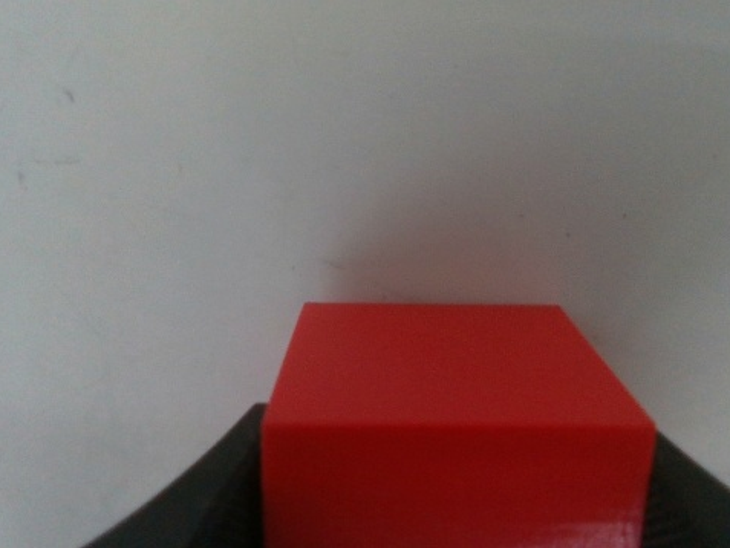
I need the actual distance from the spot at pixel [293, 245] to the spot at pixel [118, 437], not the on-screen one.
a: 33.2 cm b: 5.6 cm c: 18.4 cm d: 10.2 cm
b: 5.6 cm
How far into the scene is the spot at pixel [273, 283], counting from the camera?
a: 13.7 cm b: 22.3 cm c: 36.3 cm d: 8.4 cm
a: 13.7 cm
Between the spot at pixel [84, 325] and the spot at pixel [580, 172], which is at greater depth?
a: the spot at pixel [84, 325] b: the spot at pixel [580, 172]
a: the spot at pixel [84, 325]
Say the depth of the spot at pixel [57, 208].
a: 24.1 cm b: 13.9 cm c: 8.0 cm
b: 13.9 cm
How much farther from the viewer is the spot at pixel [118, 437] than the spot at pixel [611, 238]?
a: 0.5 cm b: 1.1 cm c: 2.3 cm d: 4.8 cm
c: 2.3 cm
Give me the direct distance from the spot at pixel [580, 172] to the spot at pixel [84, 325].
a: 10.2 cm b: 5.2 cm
a: 10.2 cm
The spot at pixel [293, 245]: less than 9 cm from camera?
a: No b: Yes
a: No
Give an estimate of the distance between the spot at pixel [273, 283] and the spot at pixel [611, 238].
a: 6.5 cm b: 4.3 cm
a: 6.5 cm
